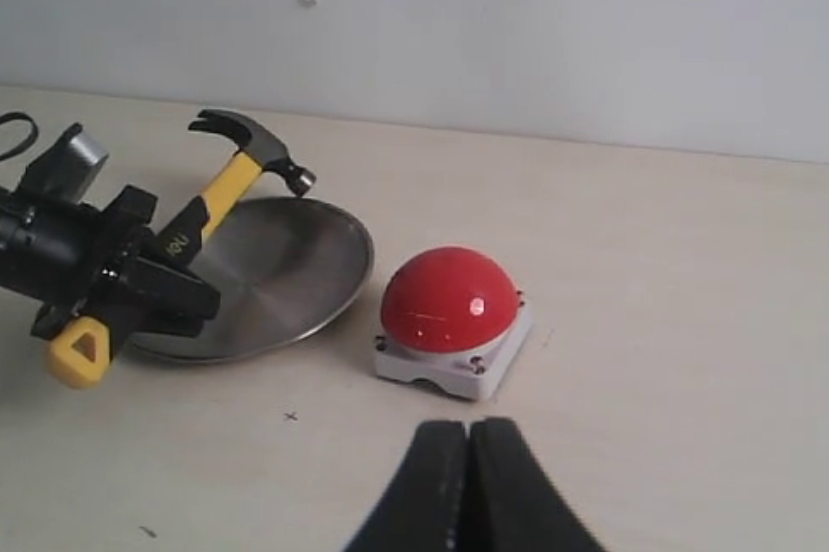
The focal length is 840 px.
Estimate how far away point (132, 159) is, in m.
0.86
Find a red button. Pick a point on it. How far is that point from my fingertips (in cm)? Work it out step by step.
Where the fingertips would meet: pixel (469, 483), depth ≈ 12.0 cm
Red button: pixel (448, 301), depth ≈ 52.8 cm
Forward = object depth - fingertip depth = 52.8 - 12.0 = 40.8 cm
Right of the fingertips ≈ -0.8 cm
Down from the fingertips ≈ 0.1 cm
Distance = √(forward² + right² + down²) = √(40.8² + (-0.8)² + 0.1²) = 40.8 cm
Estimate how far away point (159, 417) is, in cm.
55.8
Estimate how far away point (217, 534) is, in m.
0.48
